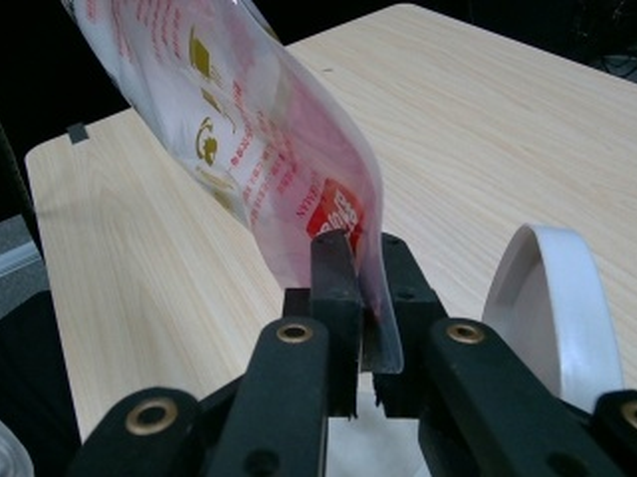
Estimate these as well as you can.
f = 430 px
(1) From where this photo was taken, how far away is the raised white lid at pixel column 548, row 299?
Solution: 10.0 cm
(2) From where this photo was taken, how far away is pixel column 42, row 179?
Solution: 47.6 cm
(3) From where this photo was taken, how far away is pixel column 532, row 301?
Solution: 13.9 cm
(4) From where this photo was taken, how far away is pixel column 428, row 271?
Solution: 32.5 cm
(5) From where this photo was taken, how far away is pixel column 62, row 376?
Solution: 39.3 cm
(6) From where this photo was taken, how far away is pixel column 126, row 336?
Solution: 32.2 cm
